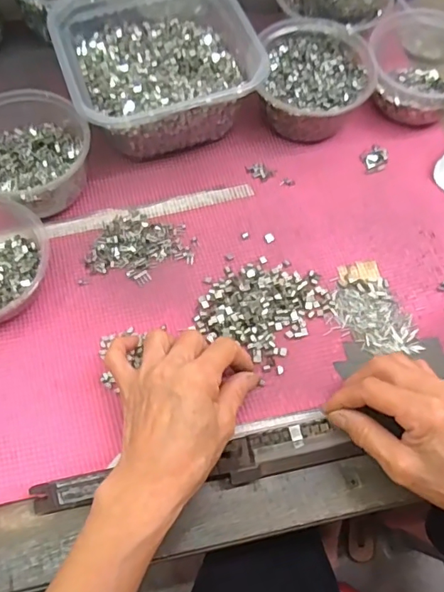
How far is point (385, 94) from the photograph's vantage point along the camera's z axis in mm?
496

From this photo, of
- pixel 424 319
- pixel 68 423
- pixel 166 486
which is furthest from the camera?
pixel 424 319

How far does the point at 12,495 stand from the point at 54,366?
100mm

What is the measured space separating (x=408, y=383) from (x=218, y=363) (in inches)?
4.99

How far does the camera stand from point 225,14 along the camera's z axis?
0.50 meters

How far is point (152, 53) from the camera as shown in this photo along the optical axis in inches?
20.31

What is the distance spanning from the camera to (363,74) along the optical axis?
1.570 feet

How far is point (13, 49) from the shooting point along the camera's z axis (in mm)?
571

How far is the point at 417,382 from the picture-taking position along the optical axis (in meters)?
0.33

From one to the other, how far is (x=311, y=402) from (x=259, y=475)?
0.07 meters

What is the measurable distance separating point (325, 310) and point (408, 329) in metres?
0.07

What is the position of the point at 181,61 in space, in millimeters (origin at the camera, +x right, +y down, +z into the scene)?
(-40, -234, 517)

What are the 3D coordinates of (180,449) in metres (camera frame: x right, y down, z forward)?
(-0.026, 0.095, 0.305)

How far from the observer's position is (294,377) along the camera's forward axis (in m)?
0.40

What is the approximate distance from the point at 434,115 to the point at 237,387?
1.111 ft

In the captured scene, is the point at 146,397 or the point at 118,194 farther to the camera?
the point at 118,194

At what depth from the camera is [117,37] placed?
50.6 cm

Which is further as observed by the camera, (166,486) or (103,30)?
(103,30)

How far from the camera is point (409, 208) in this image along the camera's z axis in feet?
1.54

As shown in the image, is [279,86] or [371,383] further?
[279,86]

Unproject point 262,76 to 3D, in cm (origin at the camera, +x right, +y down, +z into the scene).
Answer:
(3.6, -19.4, 45.8)

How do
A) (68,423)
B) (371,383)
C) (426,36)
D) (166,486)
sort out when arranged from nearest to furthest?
(166,486) < (371,383) < (68,423) < (426,36)

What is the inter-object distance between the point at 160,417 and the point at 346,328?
18.1cm
